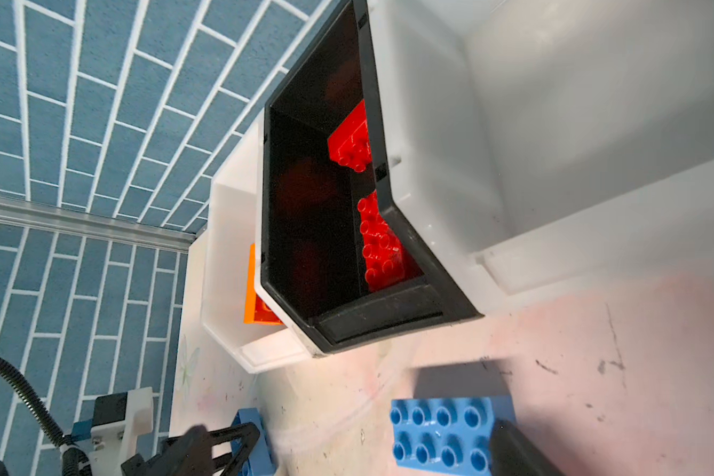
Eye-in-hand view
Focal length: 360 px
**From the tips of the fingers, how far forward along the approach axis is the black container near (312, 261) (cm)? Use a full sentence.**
Moving straight along its axis, the tool tip reaches the level of the black container near (312, 261) after 15.7 cm.

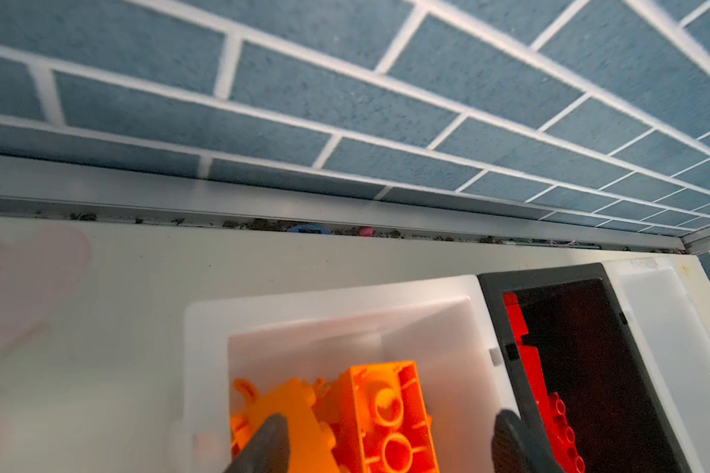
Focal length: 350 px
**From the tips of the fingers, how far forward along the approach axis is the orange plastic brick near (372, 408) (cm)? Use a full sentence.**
Moving straight along its axis, the tool tip reaches the level of the orange plastic brick near (372, 408) after 3.3 cm.

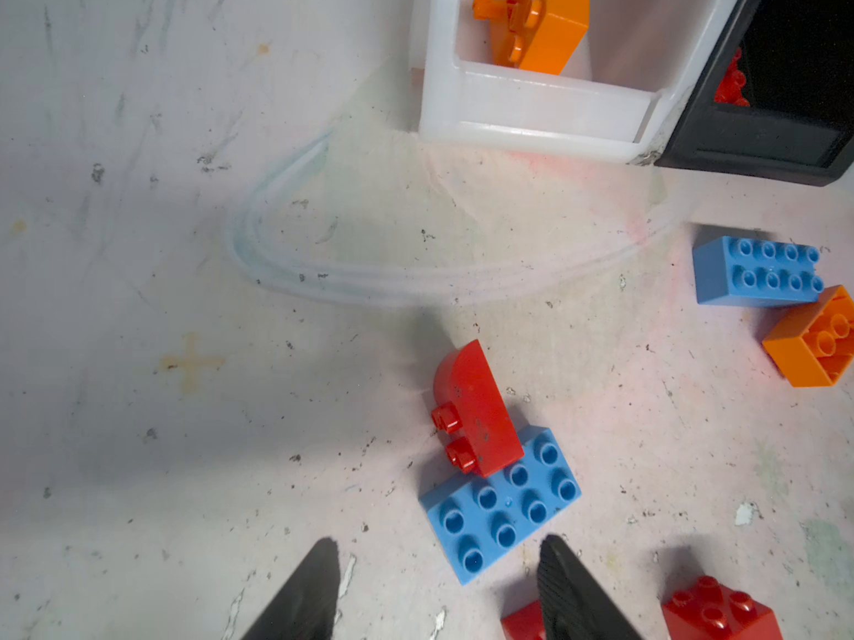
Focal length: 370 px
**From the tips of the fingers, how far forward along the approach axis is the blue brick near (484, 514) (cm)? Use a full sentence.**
Moving straight along its axis, the tool tip reaches the level of the blue brick near (484, 514) after 4.3 cm.

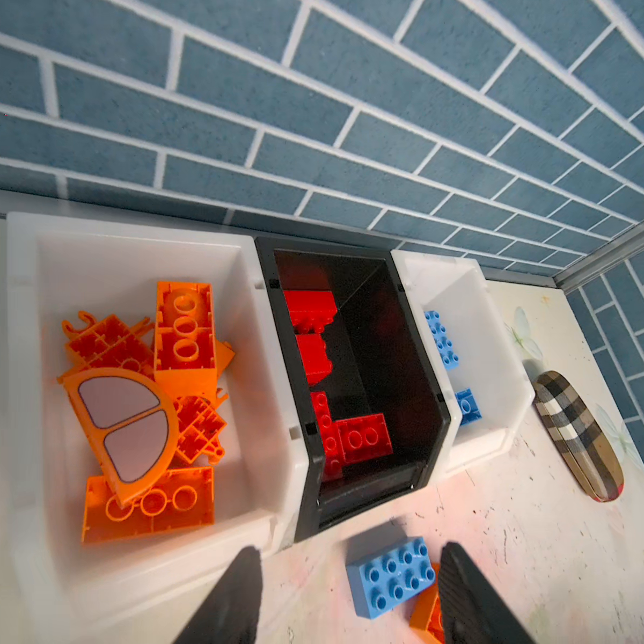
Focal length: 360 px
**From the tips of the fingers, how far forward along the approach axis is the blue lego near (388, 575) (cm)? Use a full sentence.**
Moving straight along its axis, the tool tip reaches the level of the blue lego near (388, 575) after 9.9 cm.

